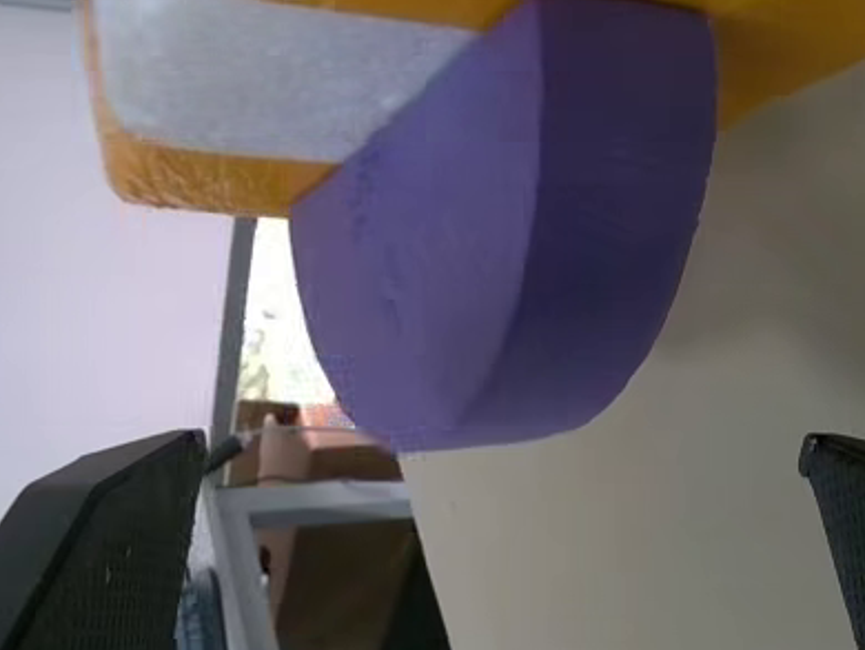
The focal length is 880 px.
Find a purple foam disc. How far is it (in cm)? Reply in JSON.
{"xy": [515, 227], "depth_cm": 10.1}
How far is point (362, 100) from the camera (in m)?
0.12
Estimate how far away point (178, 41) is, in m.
0.11
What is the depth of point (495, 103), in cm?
10.3
